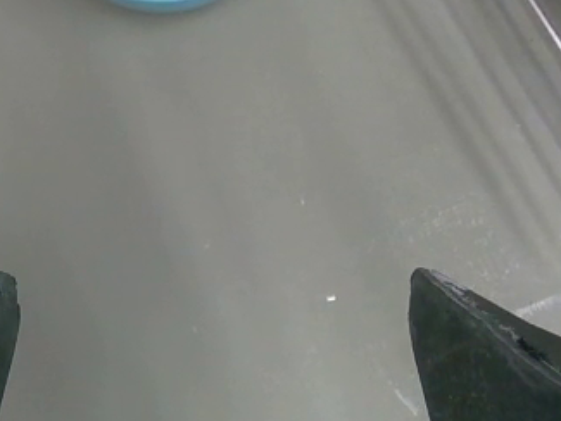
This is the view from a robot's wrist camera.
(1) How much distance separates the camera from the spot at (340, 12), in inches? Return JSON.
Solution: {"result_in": 13.9}
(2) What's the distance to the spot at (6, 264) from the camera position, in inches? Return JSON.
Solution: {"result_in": 12.4}
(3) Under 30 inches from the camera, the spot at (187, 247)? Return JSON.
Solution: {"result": true}
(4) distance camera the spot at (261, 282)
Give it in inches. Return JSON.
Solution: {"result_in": 13.0}
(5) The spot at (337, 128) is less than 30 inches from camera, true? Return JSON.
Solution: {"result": true}
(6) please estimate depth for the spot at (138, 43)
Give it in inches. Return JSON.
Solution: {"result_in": 13.3}
